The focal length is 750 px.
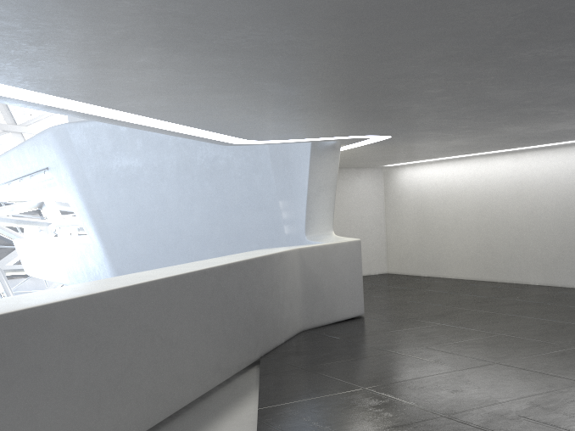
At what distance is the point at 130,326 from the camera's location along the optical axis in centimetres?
844

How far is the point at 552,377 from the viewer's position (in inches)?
389

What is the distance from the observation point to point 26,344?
671 centimetres

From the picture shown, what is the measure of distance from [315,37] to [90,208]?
2052cm

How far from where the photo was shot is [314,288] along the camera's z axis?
1542cm

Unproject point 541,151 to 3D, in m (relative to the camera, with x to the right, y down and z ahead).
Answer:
(7.07, -1.79, 20.49)

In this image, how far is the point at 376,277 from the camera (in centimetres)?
2604

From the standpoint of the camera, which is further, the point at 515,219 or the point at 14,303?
the point at 515,219

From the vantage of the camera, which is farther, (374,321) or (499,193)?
(499,193)

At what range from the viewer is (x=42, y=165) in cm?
2962

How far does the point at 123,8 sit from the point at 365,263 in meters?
22.1

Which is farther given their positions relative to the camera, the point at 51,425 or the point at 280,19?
the point at 51,425

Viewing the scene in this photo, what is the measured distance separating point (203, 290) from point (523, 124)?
7.39 meters

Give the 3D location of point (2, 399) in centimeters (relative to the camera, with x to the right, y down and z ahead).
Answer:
(-233, 151, 638)

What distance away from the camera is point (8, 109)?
5393 centimetres

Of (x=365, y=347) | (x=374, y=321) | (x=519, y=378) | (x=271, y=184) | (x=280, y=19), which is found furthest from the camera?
(x=271, y=184)

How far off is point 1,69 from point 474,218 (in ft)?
59.6

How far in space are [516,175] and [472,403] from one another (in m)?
13.7

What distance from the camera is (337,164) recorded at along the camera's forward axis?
17.5 m

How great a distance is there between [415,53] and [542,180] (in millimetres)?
14413

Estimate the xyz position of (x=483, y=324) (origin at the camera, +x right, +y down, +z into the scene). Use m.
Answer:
(3.87, 2.15, 14.56)

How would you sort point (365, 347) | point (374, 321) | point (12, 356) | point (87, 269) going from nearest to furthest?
1. point (12, 356)
2. point (365, 347)
3. point (374, 321)
4. point (87, 269)

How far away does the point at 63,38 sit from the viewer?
601 centimetres
